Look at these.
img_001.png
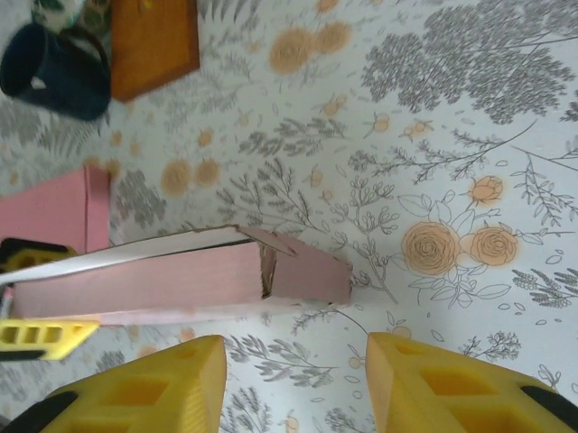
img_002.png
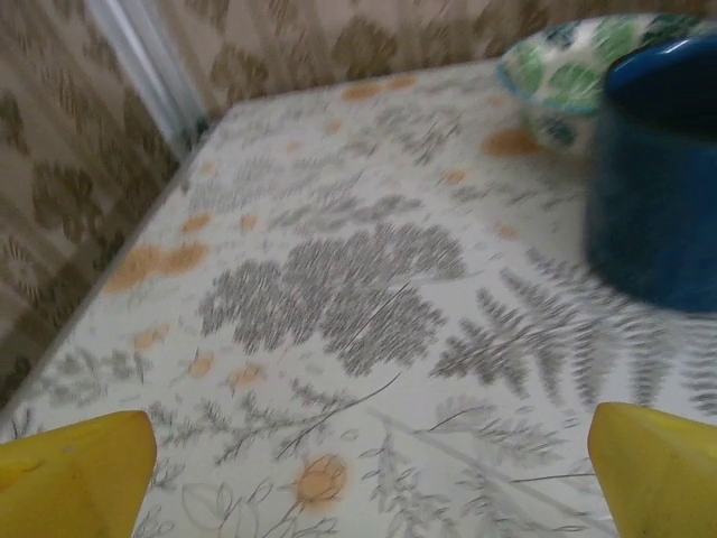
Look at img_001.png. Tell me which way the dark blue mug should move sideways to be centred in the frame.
right

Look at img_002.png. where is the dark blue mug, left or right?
right

